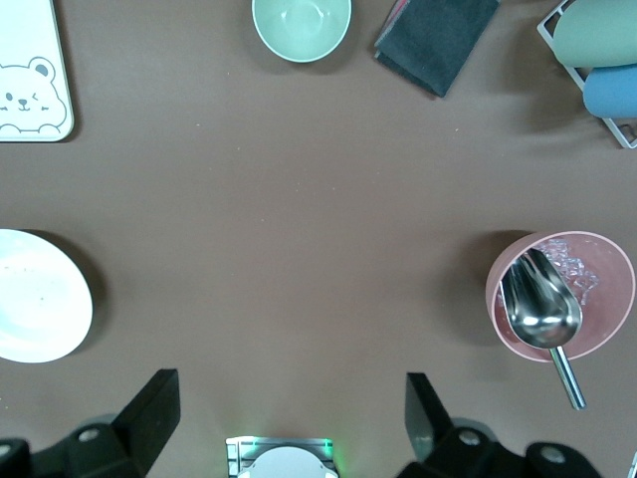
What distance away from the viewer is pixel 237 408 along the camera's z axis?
690 mm

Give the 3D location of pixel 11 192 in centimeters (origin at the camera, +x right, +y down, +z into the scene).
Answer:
(-46.9, -7.3, 57.8)

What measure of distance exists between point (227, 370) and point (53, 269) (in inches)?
12.73

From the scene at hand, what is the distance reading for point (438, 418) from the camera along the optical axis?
115 mm

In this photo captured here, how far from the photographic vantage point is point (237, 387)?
0.677 meters

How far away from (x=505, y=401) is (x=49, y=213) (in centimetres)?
82.7

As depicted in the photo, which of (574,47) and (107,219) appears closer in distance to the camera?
(574,47)

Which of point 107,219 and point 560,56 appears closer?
point 560,56

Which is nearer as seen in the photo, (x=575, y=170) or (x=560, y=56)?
(x=560, y=56)

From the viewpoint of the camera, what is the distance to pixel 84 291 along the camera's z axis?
1.939 ft

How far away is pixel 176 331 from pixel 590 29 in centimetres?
71.0

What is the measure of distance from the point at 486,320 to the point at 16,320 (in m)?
0.775

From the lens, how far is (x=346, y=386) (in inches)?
26.68

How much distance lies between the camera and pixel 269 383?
67.6 centimetres

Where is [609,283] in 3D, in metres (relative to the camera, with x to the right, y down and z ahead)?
(0.424, 0.063, 0.560)

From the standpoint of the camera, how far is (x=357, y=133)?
0.557 meters

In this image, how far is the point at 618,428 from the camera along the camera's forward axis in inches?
27.81

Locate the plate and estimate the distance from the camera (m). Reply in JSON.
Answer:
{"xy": [35, 310], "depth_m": 0.622}
